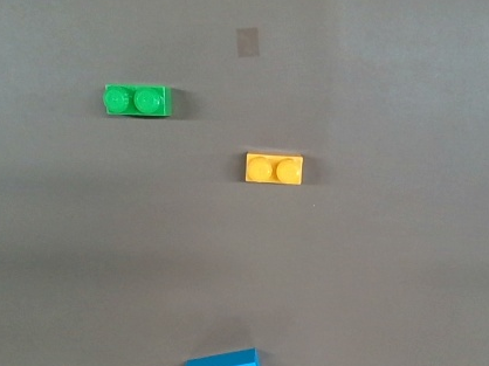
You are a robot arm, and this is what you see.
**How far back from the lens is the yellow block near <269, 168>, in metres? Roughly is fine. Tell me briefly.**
Measured from the camera, the yellow block near <269, 168> is 0.50 metres away.

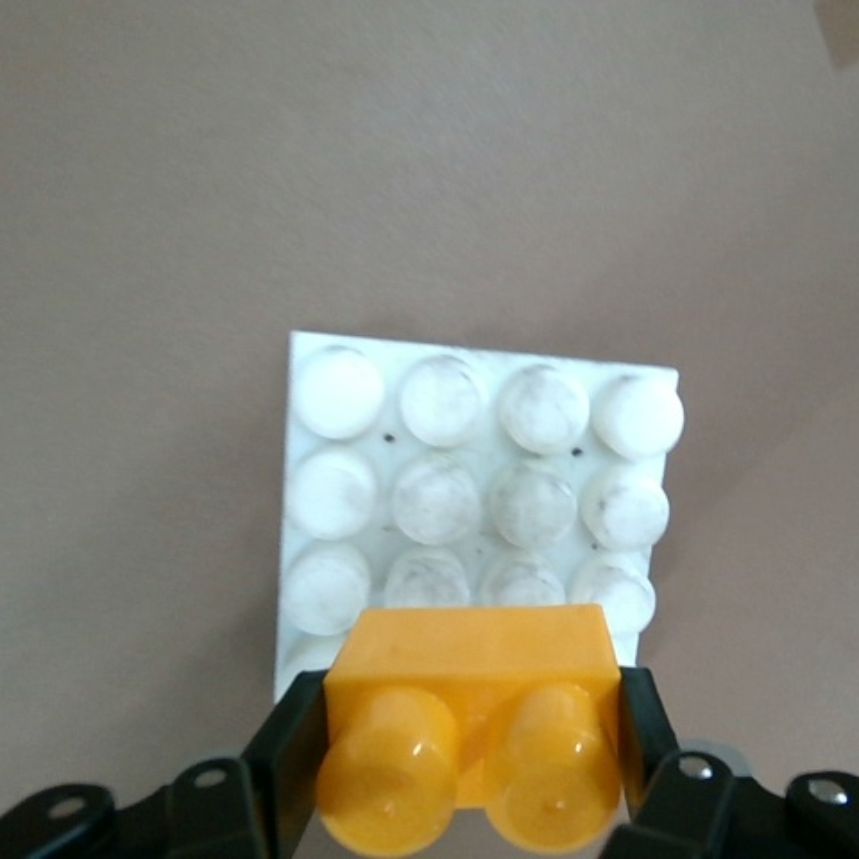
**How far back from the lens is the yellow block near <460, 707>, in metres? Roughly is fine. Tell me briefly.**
Measured from the camera, the yellow block near <460, 707> is 0.14 metres away.

